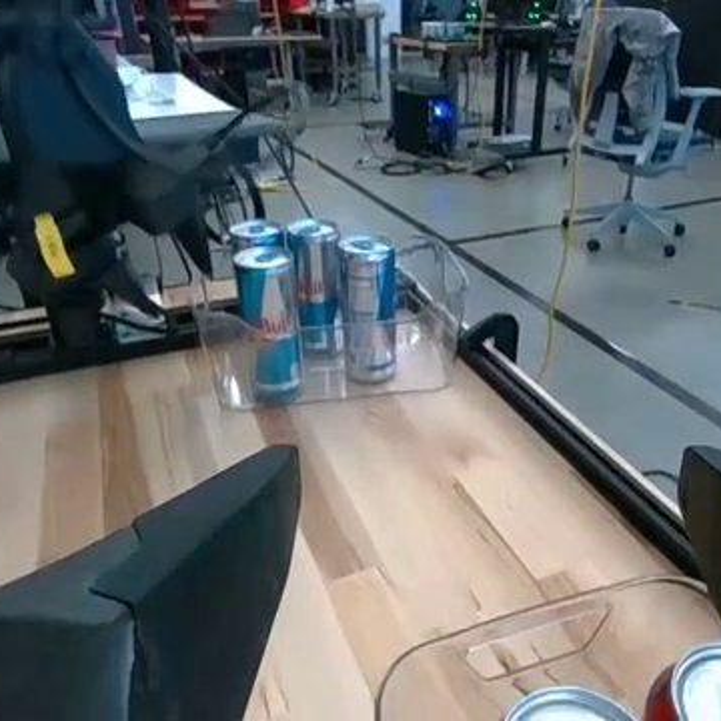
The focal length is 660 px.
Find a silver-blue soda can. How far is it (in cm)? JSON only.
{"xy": [313, 233], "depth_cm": 61.5}
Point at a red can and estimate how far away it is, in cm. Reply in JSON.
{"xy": [701, 689], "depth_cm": 23.7}
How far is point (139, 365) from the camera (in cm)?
68.4
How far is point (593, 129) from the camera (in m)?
3.61
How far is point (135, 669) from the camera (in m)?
0.06
